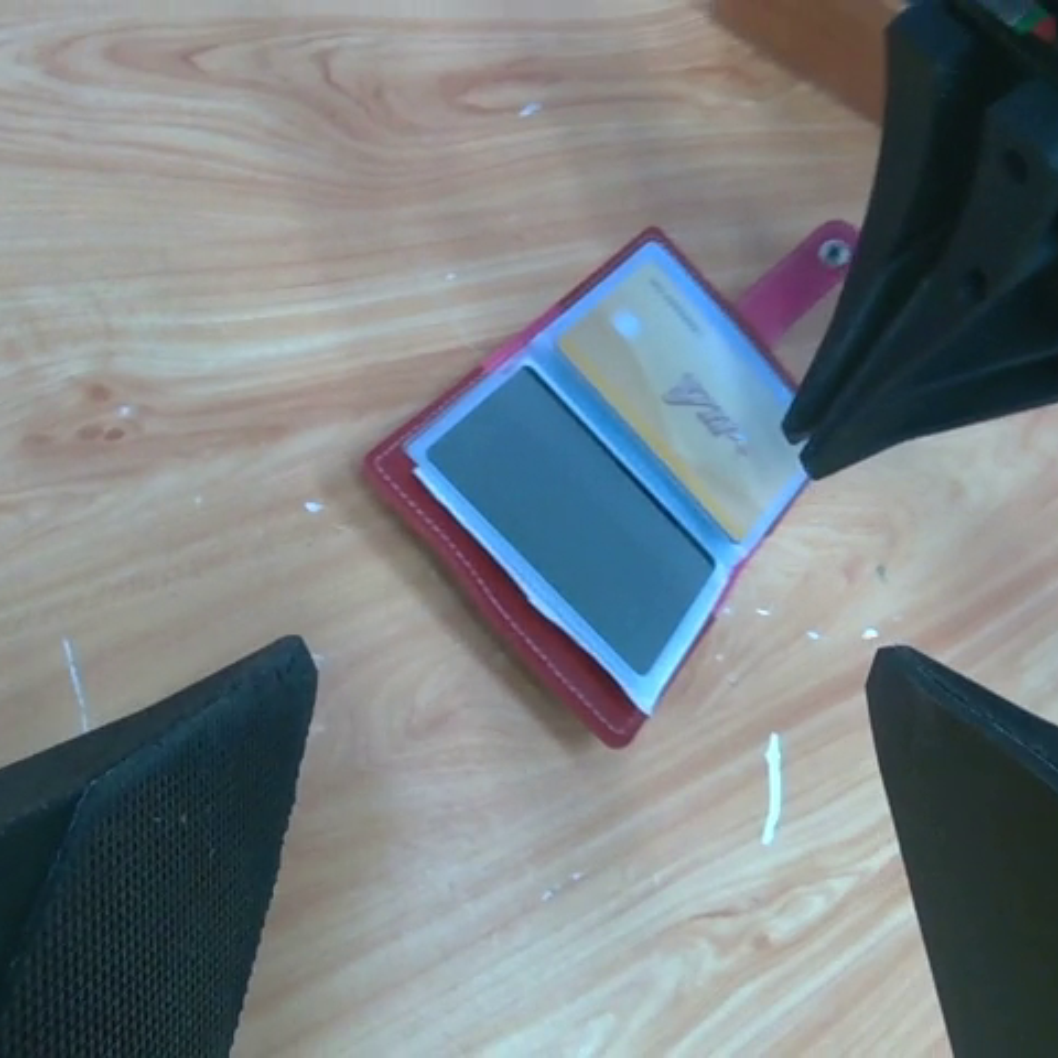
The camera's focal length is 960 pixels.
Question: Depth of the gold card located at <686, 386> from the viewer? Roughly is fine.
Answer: 0.31 m

